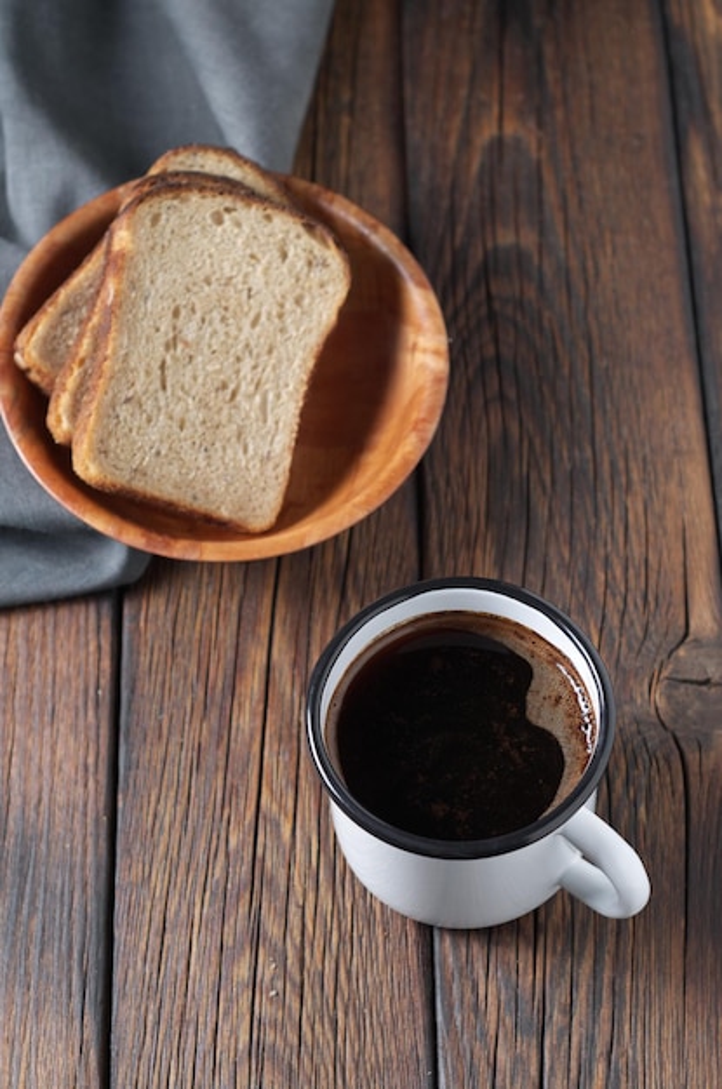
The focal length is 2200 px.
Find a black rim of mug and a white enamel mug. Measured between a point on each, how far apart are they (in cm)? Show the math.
Black rim of mug: at (460, 844), depth ≈ 58.1 cm
White enamel mug: at (501, 856), depth ≈ 58.8 cm
Difference in the image plane ≈ 1.2 cm
Depth difference = 58.8 − 58.1 = 0.7 cm
Total distance = √(difference in the image plane² + depth difference²) = √(1.2² + 0.7²) = 1.4 cm
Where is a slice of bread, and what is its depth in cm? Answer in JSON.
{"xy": [207, 348], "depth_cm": 70.2}
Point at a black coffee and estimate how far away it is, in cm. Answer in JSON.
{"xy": [460, 728], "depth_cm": 62.1}
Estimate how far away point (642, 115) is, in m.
0.810
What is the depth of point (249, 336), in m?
0.707
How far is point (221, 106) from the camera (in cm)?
77.0
